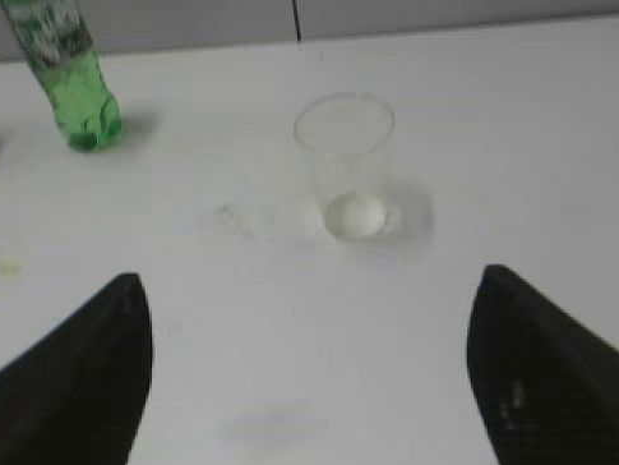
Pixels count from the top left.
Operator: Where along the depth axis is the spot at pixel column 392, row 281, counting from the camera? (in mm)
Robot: It's 456 mm away.
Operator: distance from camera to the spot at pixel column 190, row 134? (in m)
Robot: Roughly 0.606 m from the viewpoint.
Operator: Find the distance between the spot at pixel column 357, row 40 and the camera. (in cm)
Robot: It's about 68.0 cm away.
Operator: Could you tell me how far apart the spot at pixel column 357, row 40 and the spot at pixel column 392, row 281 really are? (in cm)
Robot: Straight line: 33.4 cm.
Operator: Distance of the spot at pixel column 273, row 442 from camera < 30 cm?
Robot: No.
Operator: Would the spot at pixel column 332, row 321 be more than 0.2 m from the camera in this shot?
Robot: Yes.
